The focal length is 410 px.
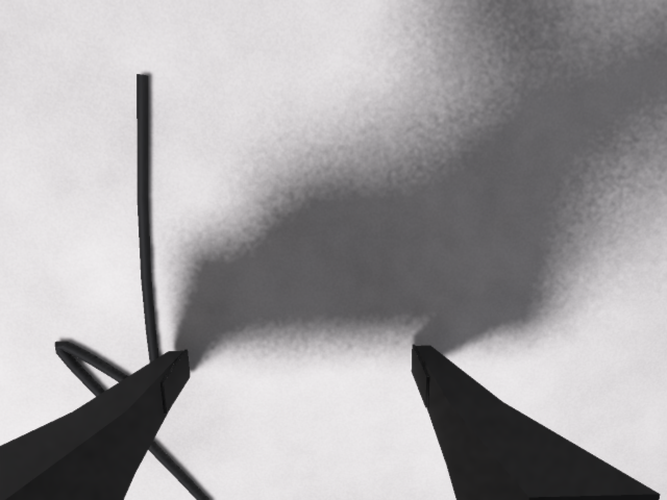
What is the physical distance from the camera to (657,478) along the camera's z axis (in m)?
0.153

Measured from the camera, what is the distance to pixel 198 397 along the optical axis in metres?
0.138

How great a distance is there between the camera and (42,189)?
12.0 centimetres

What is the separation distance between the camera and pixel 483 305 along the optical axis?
0.134 meters

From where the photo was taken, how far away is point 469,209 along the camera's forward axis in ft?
0.415

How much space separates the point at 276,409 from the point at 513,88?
12.5cm

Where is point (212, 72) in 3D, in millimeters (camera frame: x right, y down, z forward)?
(-34, -49, 115)

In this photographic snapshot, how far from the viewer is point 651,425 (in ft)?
0.484

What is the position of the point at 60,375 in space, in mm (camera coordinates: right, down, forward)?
(-88, 41, 134)

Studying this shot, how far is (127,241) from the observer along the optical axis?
125 millimetres

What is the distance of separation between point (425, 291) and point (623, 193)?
0.221 feet

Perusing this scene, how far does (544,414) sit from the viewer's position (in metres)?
0.145

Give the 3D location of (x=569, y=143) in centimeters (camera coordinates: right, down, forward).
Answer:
(7.0, -3.2, 12.3)

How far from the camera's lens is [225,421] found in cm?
14.1
